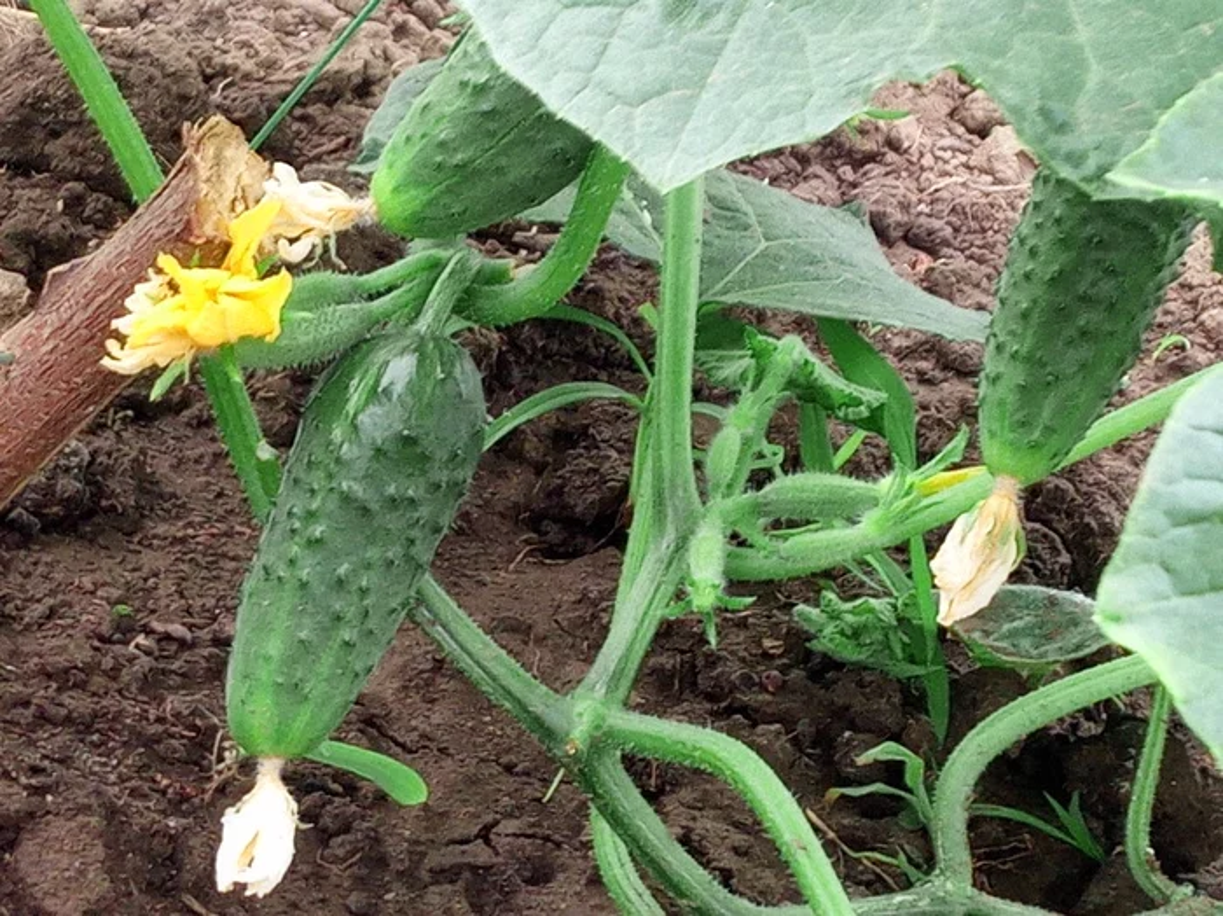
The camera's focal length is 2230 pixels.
- Does a 1.4 cm opening suffice to grasp the smaller cucumber at (1071, 320) across its width?
- nope
- How far away from the viewer does the fuzzy stem at (1003, 740) sit (cm)?
- about 53.7 cm
- Judging from the image, how far is the fuzzy stem at (1003, 740) from the large green leaf at (783, 257) (cm)?
- about 15.8 cm
- The cucumber at (352, 535), length end to end (cm)?
- about 9.9 cm
- What depth does the camera see the thick vine stem at (746, 787) at (cm)?
- about 47.5 cm
- Which has the larger depth value, the large green leaf at (783, 257) or the cucumber at (352, 535)?
- the large green leaf
- Compute the depth of the green stem at (661, 462) in camera coordinates. (in cm)
- about 52.7 cm
